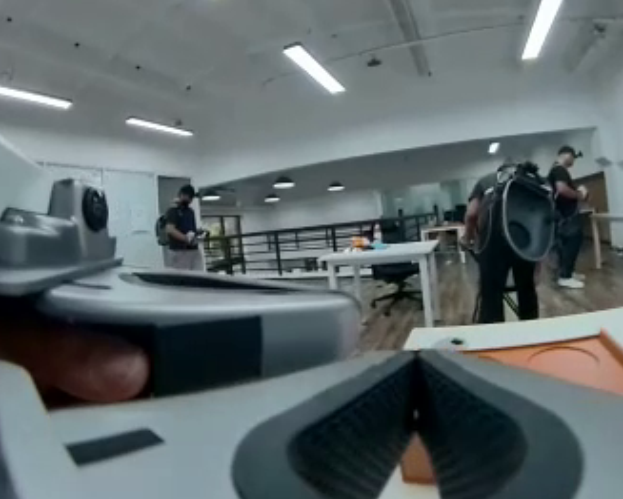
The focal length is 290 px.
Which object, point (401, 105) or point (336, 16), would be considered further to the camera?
point (401, 105)

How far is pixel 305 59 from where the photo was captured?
284.7cm

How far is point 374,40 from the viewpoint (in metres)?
3.397

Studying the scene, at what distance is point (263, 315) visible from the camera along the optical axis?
0.097 meters

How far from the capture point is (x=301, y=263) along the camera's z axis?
5.877 meters

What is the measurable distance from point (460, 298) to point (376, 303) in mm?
939

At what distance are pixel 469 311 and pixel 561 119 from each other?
11.552ft

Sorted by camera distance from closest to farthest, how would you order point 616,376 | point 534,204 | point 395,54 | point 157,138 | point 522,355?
point 616,376, point 522,355, point 534,204, point 395,54, point 157,138

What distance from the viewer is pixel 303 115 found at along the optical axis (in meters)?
5.047

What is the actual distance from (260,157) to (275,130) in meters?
0.598

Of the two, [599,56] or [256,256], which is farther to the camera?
[256,256]

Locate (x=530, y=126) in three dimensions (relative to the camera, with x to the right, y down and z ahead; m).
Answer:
(3.275, -1.895, 3.276)

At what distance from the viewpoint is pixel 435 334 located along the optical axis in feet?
1.867

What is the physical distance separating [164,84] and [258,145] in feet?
6.553

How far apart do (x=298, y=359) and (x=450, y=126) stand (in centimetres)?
480.8

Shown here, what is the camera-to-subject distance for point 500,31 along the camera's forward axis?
257.2 centimetres

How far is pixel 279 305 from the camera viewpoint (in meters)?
0.101

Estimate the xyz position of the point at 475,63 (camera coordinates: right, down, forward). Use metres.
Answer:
(2.443, -3.018, 3.492)

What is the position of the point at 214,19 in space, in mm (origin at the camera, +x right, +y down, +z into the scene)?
(-1434, -2731, 3099)

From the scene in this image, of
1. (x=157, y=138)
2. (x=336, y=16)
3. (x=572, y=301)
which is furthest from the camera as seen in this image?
(x=157, y=138)

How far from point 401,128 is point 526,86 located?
2237 mm

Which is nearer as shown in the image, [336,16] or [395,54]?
[336,16]

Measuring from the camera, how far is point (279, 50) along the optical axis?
379.9 cm
